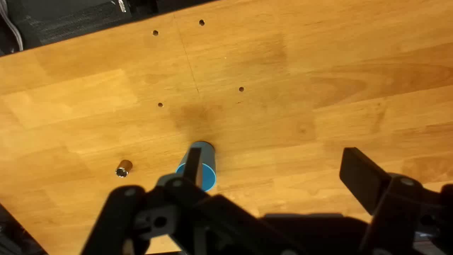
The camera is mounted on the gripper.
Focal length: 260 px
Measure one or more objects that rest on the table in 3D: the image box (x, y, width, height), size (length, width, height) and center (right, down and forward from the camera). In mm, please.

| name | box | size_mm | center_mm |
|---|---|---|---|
| metal socket | [115, 160, 18, 18] | [25, 17, 35] | [-222, 87, 566] |

